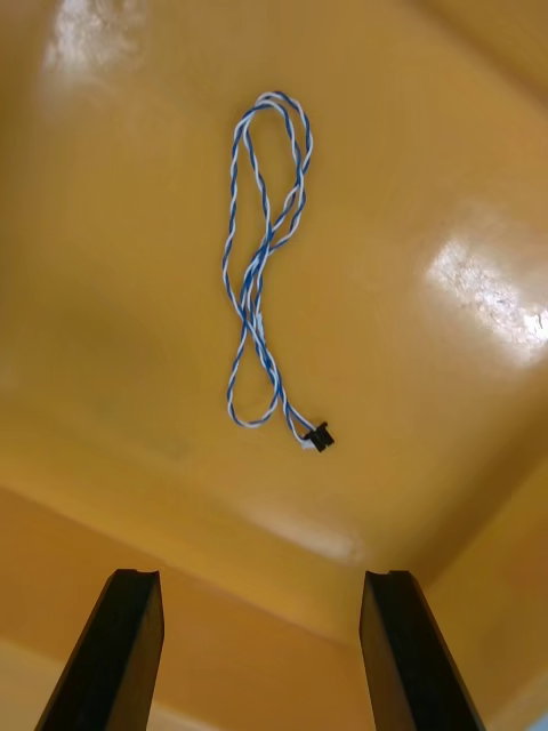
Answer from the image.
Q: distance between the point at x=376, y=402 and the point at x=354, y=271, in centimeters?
6.2
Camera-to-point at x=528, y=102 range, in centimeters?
17.0
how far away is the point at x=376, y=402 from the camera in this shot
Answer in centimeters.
21.0
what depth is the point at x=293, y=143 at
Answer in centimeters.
17.4
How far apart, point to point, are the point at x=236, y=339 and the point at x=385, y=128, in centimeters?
10.3
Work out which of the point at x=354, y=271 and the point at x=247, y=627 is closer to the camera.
point at x=354, y=271
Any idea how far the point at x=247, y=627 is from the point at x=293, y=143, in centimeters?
23.4
